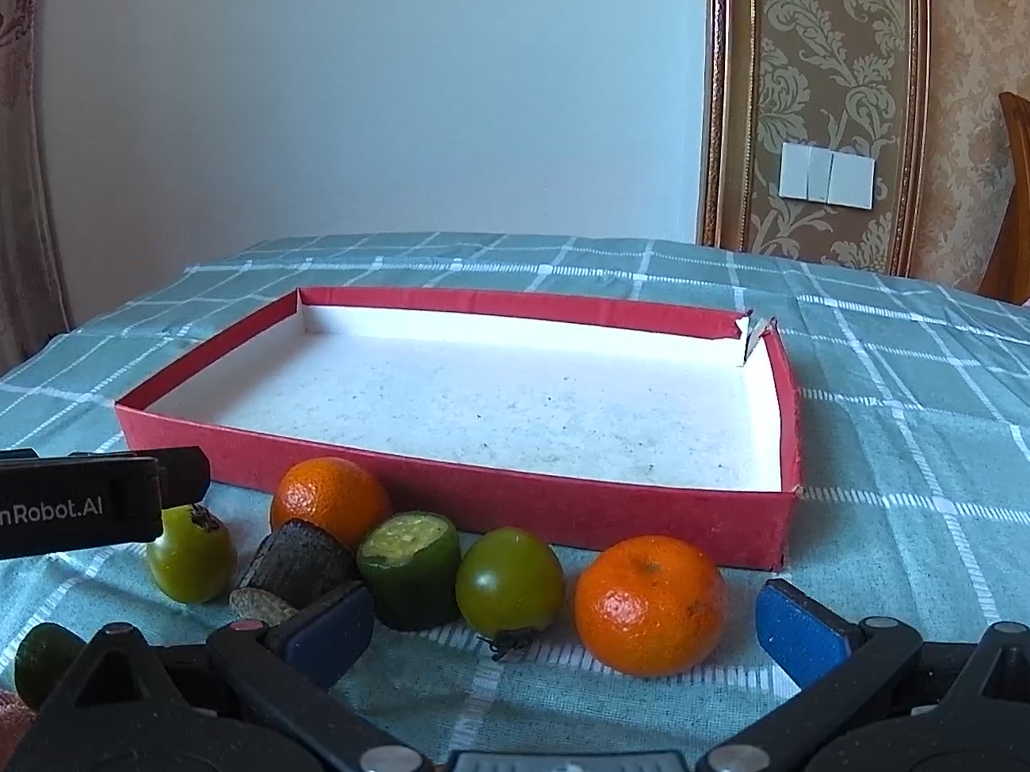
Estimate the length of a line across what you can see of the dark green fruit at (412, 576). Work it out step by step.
Actual span ≈ 3.7 cm
Opposite edges: (400, 514), (423, 629)
Span in pixels = √((423 − 400)² + (629 − 514)²) = 117 px
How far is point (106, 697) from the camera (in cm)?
6.1
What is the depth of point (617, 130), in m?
0.81
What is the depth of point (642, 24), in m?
0.72
